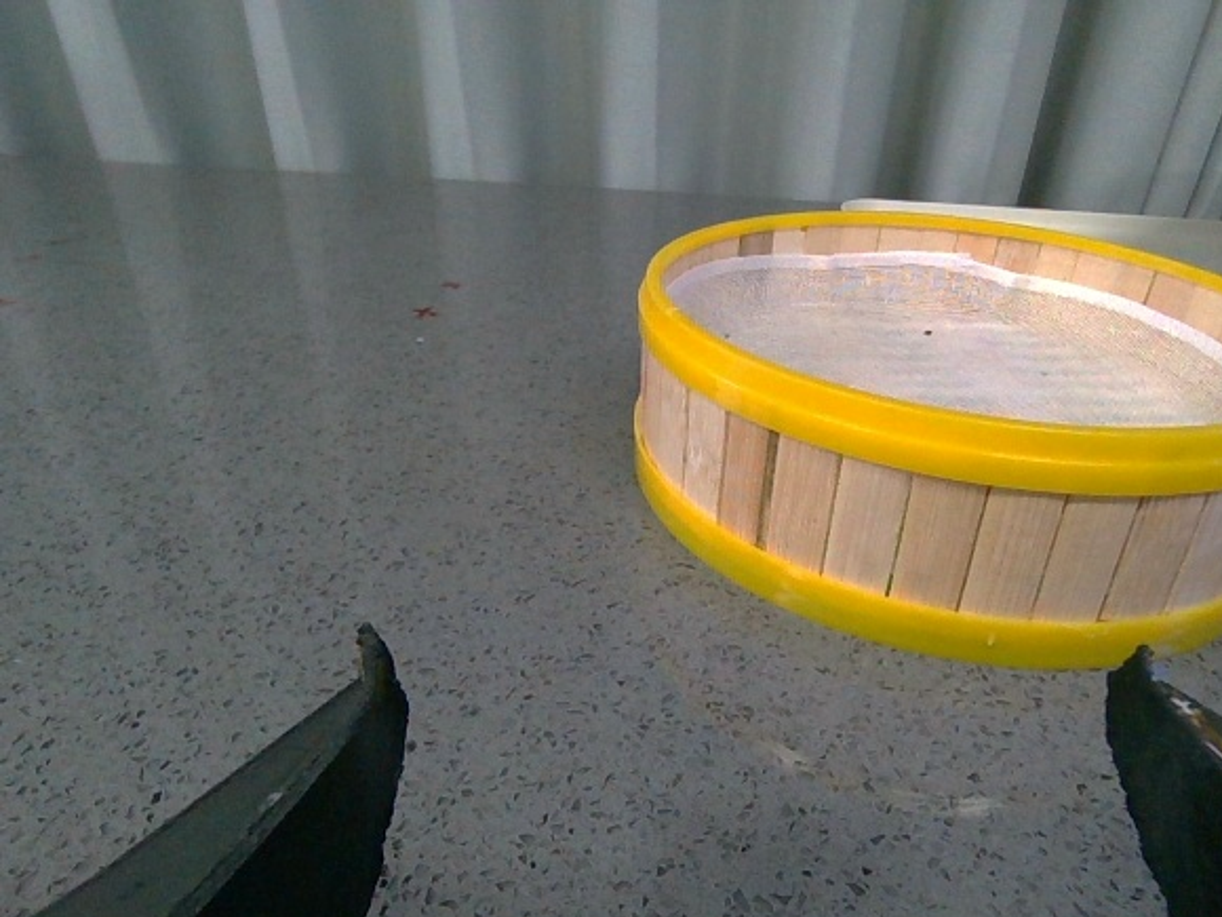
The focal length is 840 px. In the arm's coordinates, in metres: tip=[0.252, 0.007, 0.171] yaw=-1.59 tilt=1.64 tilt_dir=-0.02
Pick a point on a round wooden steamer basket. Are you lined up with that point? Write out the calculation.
Round wooden steamer basket: at (923, 528)
Where the gripper would land if it went straight down: below the image
Offset right in the image ≈ 0.053 m
Offset up in the image ≈ 0.100 m
Image right, in the arm's axes = (cos(yaw), sin(yaw)) = (cos(-1.59), sin(-1.59)) = (-0.019, -1.000)
Image up, in the arm's axes = (-sin(yaw), cos(yaw)) = (1.000, -0.019)
Move = offset right × image right + offset up × image up = 0.053 × (-0.019, -1.000) + 0.100 × (1.000, -0.019) = (0.099, -0.055) m
New position = tip + move = (0.252, 0.007) + (0.099, -0.055) = (0.351, -0.048) m
Length of the move = √(0.099² + (-0.055)²) = 0.113 m
Lined up (within 0.02 m)? 0.113 ≥ 0.02, so no
